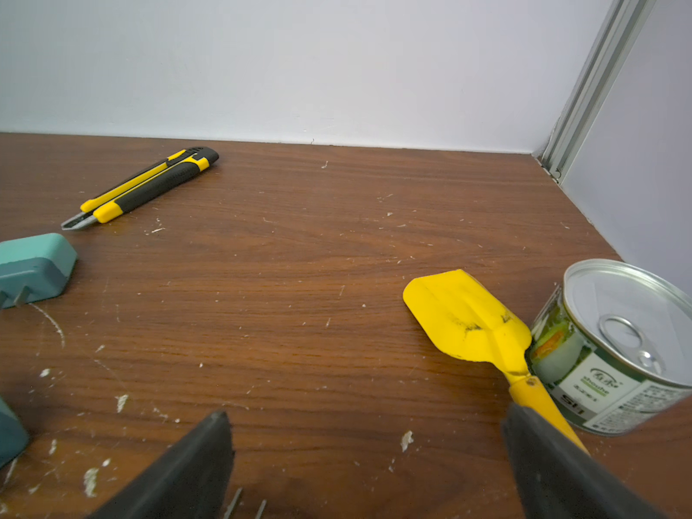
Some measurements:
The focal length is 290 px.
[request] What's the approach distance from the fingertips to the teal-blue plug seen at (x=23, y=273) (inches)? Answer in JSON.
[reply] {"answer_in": 4.8}
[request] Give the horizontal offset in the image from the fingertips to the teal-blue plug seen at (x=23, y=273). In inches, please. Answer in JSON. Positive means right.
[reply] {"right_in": -9.8}
